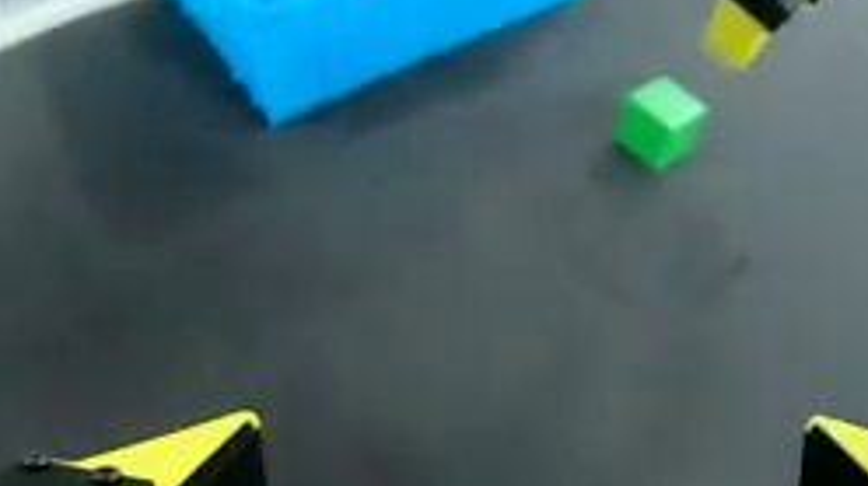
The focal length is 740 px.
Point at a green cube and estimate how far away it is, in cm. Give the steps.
Location: (659, 120)
Opposite edges: (630, 153), (689, 94)
Apparent span = sqrt((689 - 630)^2 + (153 - 94)^2) = 83 px
Real span ≈ 4.2 cm
Depth = focal length * real span / apparent span = 740 * 4.2 / 83 = 37.4 cm
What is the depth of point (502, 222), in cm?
32.9
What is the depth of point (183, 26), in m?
0.39
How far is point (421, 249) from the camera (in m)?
0.31
